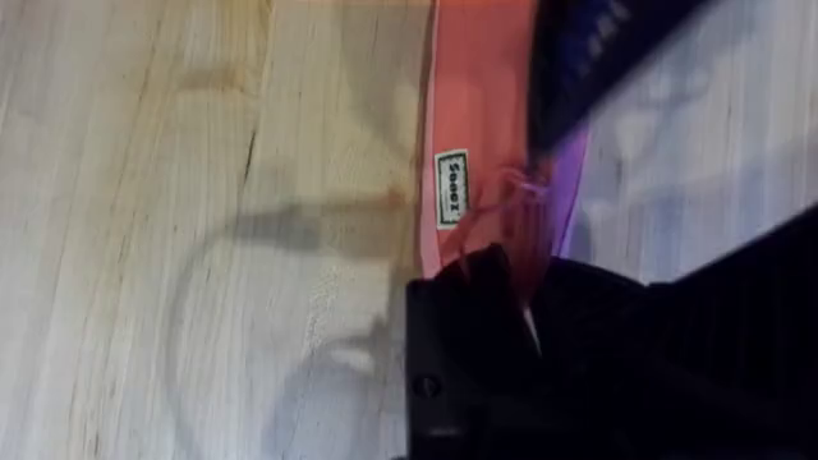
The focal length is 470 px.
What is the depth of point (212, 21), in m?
0.268
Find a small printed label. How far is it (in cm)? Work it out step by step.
Pixel: (450, 160)
Edges: (450, 151), (453, 226)
Size in the image = √((453 − 450)² + (226 − 151)²) = 75 px
Actual size ≈ 3.3 cm
Depth = focal length × actual size ÷ size in the image = 470 × 3.3 ÷ 75 = 20.7 cm
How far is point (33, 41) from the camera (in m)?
0.263
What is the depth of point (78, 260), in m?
0.253
